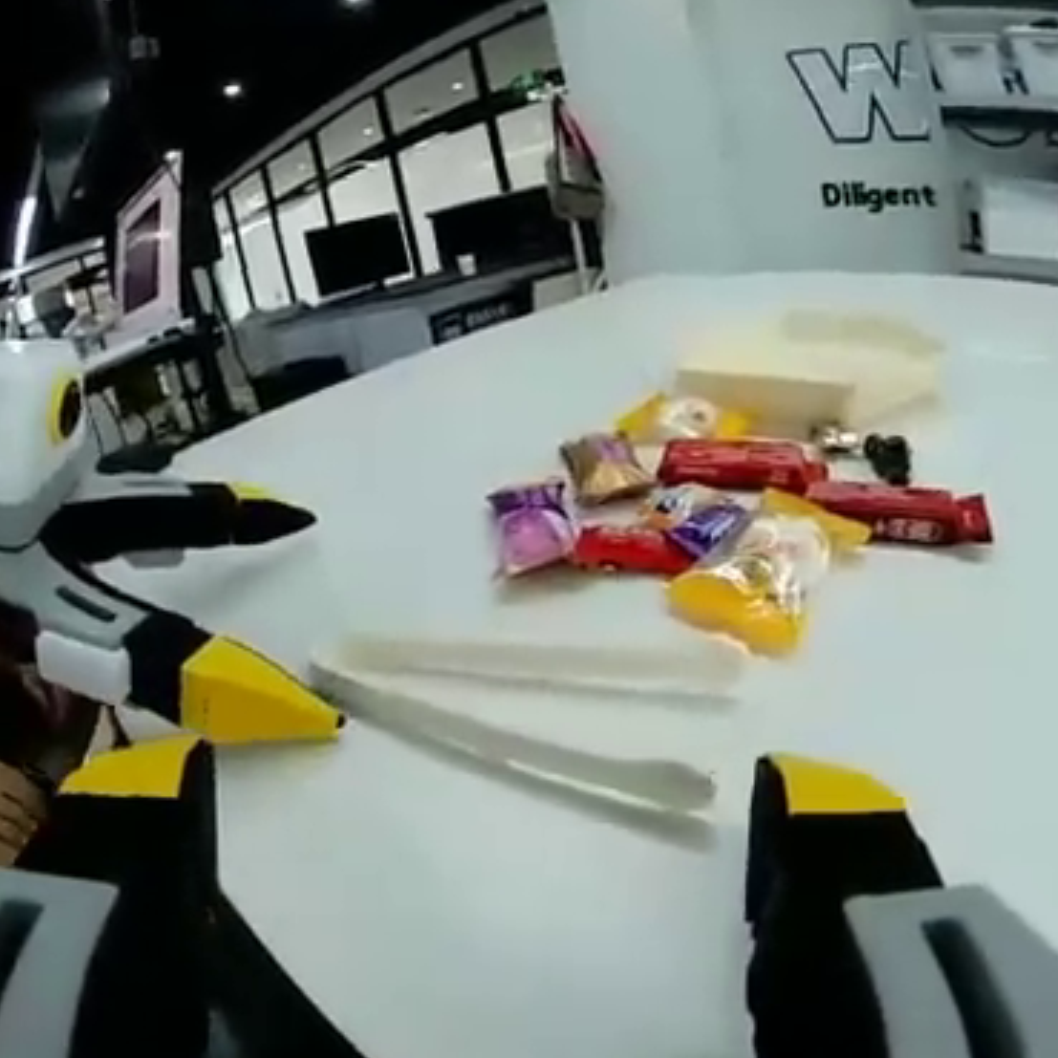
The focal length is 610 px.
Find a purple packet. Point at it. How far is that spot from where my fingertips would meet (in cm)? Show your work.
Where the fingertips would meet: pixel (519, 732), depth ≈ 12.8 cm
Purple packet: pixel (534, 523), depth ≈ 24.8 cm
Ahead = object depth - fingertip depth = 24.8 - 12.8 = 12.0 cm
Right of the fingertips ≈ 1.6 cm
Down from the fingertips ≈ -4.0 cm
Distance = sqrt(ahead^2 + right^2 + down^2) = sqrt(12.0^2 + 1.6^2 + (-4.0)^2) = 12.7 cm
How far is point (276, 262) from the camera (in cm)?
521.1
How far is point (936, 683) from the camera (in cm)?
13.1
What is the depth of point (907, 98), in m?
1.602
